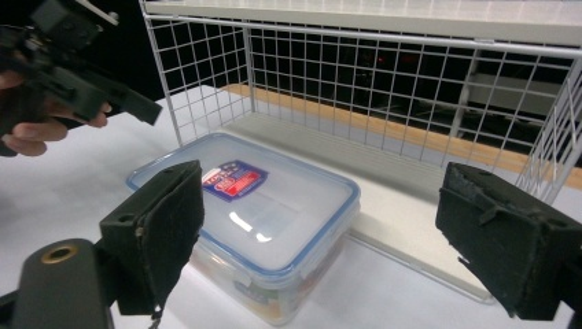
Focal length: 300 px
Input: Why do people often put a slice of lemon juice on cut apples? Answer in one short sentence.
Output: The acid in lemon juice slows the browning of the cut apple.
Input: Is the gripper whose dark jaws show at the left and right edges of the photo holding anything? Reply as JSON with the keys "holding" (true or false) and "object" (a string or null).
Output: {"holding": false, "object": null}
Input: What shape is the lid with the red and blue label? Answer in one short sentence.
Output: It is a rectangle with rounded corners.
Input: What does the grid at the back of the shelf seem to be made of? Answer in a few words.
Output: White-coated metal wire
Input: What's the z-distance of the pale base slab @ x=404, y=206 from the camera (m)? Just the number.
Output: 0.313
